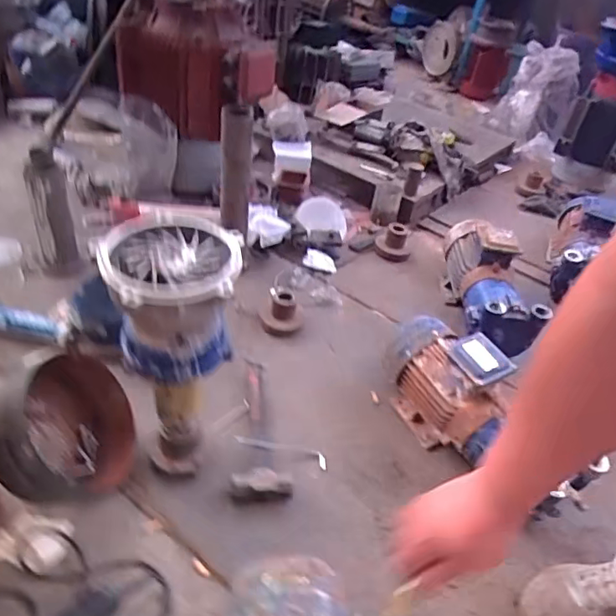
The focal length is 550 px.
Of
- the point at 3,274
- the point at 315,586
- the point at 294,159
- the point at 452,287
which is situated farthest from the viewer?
the point at 294,159

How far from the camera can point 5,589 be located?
0.891 m

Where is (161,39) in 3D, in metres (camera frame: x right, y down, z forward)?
(-0.507, -0.927, 1.883)

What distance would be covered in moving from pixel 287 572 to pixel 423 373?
545 millimetres

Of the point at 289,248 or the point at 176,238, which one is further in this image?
the point at 289,248

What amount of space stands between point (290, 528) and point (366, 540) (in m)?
0.141

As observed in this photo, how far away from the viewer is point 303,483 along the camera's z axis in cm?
106.4

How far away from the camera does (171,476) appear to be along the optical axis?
3.380 ft

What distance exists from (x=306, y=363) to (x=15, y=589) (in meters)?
0.747

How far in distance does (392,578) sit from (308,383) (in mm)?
481

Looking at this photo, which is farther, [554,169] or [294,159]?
[554,169]

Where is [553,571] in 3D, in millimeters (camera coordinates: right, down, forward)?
(423, 453, 938)

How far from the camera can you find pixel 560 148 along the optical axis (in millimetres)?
2561

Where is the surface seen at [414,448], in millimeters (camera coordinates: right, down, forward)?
(232, 305, 1186)

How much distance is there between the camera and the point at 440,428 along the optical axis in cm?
114.2

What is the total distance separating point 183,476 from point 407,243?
3.766ft

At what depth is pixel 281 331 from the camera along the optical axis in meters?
1.430

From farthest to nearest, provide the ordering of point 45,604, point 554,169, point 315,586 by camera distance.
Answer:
point 554,169 → point 45,604 → point 315,586

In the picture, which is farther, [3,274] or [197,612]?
[3,274]

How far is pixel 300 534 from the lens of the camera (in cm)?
99.0

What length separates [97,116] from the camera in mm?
2640

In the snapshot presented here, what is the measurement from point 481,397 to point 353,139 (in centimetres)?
156.6

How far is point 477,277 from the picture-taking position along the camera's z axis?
4.974 feet
